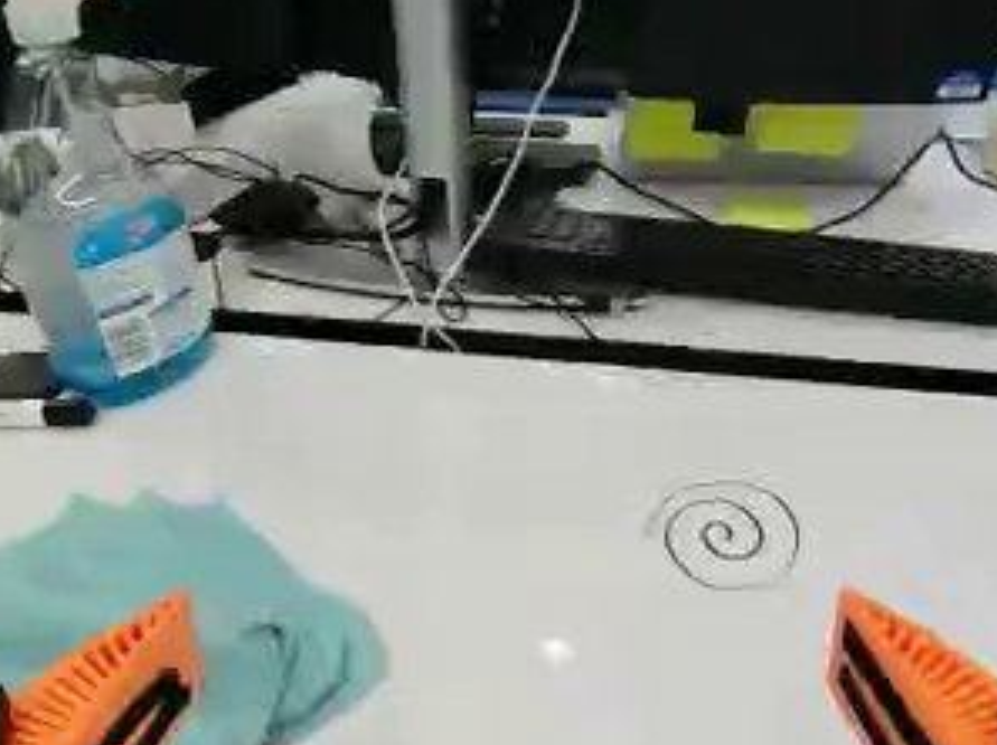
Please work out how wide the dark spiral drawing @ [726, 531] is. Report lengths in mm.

75

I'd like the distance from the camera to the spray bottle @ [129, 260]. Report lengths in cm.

48.4

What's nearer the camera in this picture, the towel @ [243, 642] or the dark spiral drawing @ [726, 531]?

towel

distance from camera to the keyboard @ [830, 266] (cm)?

62.6

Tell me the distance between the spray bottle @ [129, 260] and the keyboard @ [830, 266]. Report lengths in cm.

50.3

